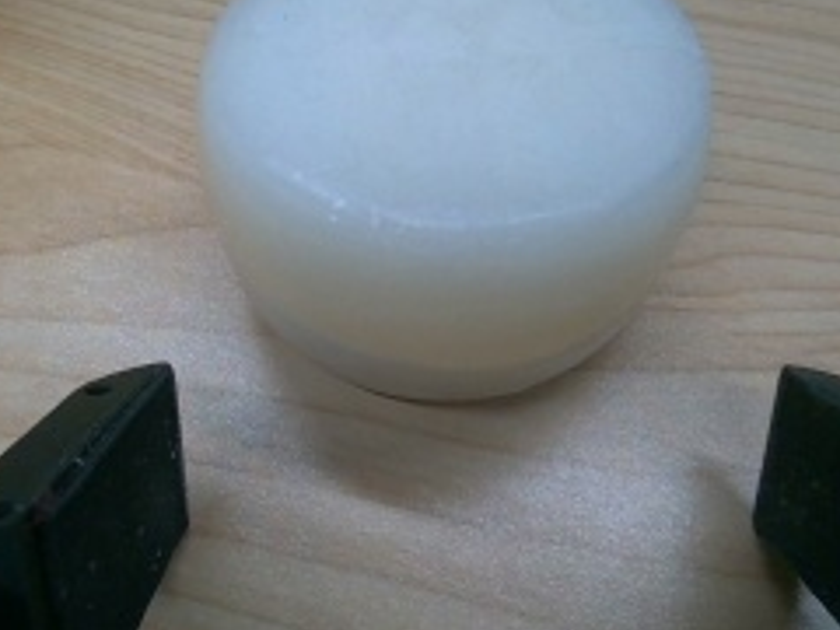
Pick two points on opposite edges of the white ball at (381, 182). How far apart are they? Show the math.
Real size ~ 5.8 cm
Edges: (208, 182), (698, 182)
Apparent size = 698 - 208 = 490 px
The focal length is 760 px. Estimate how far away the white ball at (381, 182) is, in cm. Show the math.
Distance = focal length * real size / apparent size = 760 * 5.8 / 490 = 9.0 cm
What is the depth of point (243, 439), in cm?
10.8
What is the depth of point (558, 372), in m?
0.102
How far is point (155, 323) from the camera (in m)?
0.116
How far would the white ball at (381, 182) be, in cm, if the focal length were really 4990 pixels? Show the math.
Distance = focal length * real size / apparent size = 4990 * 5.8 / 490 = 59.1 cm
